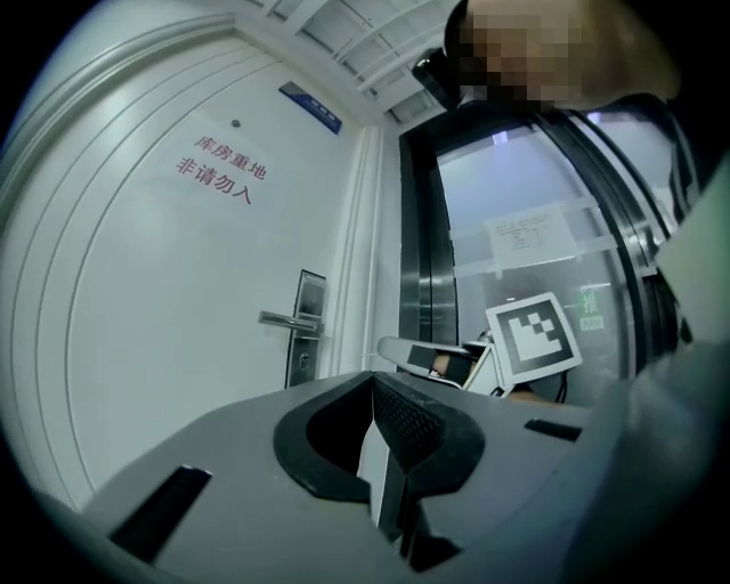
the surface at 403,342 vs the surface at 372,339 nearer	the surface at 403,342
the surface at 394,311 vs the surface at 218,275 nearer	the surface at 218,275
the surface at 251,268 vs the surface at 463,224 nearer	the surface at 251,268
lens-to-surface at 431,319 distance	661mm
